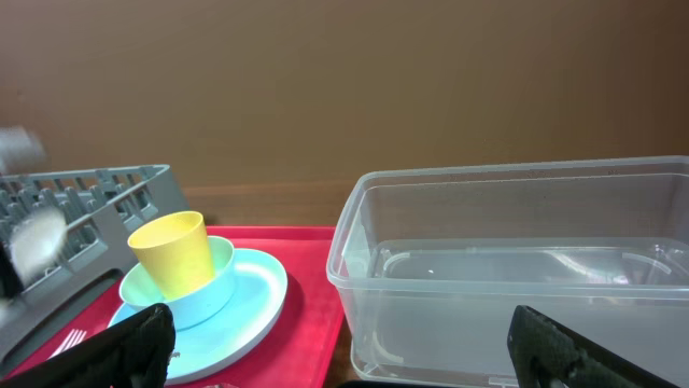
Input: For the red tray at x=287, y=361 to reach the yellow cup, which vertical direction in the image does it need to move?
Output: Up
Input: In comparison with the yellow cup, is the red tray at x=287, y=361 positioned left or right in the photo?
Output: Right
